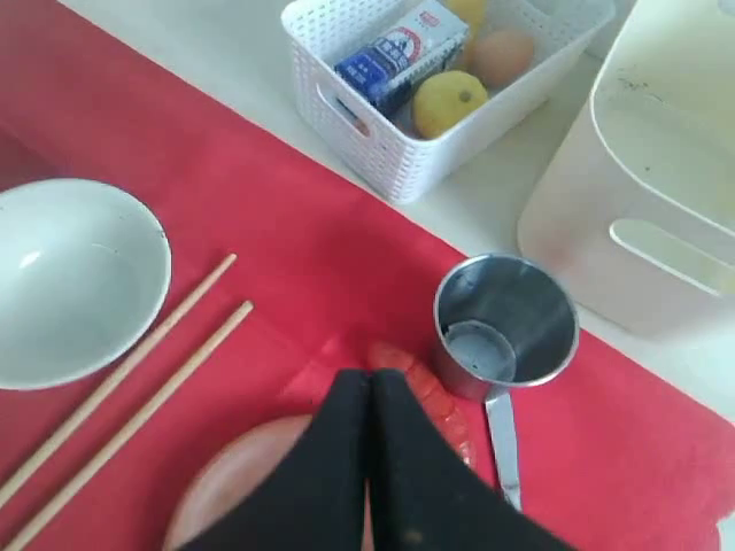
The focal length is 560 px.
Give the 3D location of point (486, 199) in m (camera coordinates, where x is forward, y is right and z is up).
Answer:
(0.436, 0.094, 0.042)

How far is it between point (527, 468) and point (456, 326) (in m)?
0.096

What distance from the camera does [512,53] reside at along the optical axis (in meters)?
0.458

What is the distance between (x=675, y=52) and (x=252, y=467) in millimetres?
437

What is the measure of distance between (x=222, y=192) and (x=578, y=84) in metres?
0.323

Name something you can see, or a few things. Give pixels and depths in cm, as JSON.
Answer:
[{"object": "steel cup", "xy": [505, 323], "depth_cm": 38.2}]

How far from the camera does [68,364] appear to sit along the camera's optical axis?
1.047 feet

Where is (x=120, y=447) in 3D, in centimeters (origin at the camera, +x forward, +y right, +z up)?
(32.6, -14.0, -11.1)

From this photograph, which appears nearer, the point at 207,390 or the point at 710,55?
the point at 207,390

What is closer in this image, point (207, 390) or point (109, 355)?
point (109, 355)

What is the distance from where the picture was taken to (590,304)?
391 mm

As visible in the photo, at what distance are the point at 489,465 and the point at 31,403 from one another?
0.892 ft

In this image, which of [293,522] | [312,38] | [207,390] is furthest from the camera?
[312,38]

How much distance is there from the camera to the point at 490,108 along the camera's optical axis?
37.4cm

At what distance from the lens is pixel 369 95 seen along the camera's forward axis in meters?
0.415

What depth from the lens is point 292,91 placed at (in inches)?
18.35

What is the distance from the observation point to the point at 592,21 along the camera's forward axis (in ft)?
1.438

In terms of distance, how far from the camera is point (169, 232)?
1.277 ft
